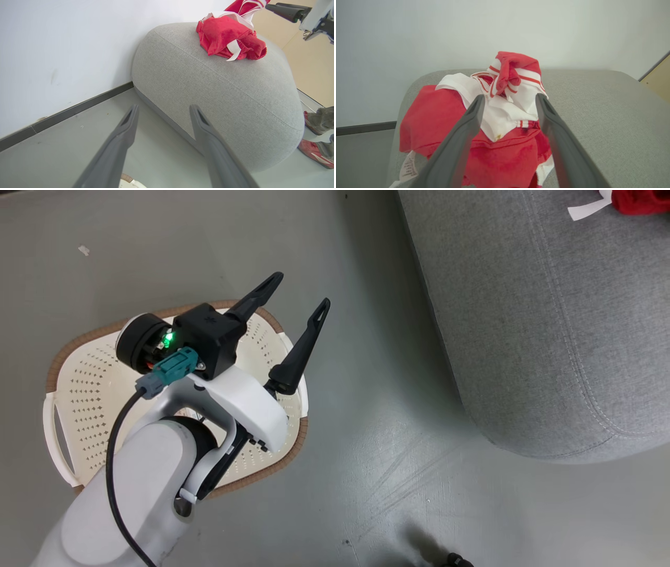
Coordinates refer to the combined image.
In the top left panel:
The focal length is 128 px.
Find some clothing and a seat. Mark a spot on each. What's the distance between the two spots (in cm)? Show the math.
Clothing: at (227, 39), depth ≈ 31.4 cm
Seat: at (221, 91), depth ≈ 32.4 cm
Gap in the image plane ≈ 13.1 cm
Depth gap = 32.4 - 31.4 = 1.0 cm
Straight-line distance = sqrt(gap in the image plane^2 + depth gap^2) = sqrt(13.1^2 + 1.0^2) = 13.1 cm
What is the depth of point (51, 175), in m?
0.315
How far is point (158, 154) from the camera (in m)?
0.455
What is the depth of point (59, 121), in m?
0.409
